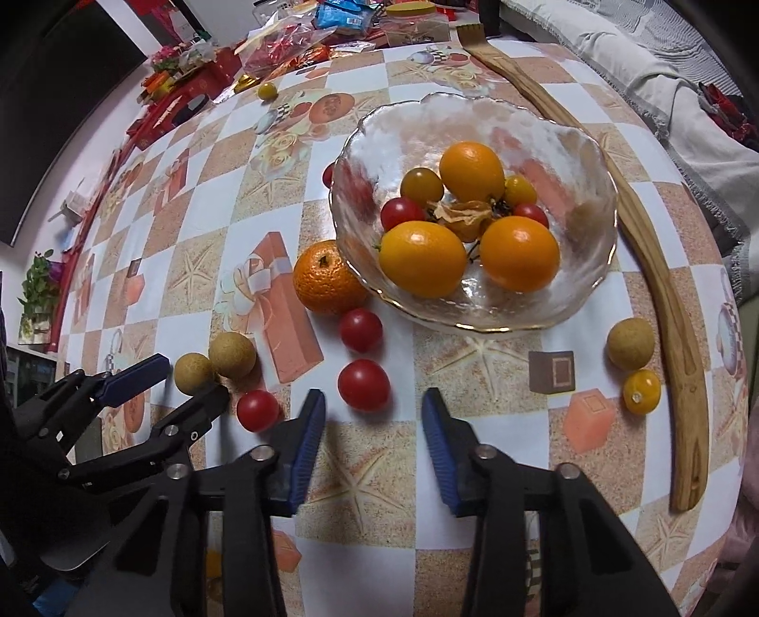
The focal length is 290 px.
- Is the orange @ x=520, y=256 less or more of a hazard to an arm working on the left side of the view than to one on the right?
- less
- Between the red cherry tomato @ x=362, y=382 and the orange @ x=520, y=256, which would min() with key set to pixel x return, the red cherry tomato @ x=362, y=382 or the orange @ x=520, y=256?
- the red cherry tomato
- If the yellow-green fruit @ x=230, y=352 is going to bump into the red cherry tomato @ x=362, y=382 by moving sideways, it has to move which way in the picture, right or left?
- right
